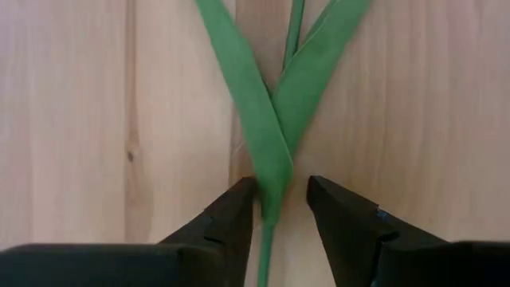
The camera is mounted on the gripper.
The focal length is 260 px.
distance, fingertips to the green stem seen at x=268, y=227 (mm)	16
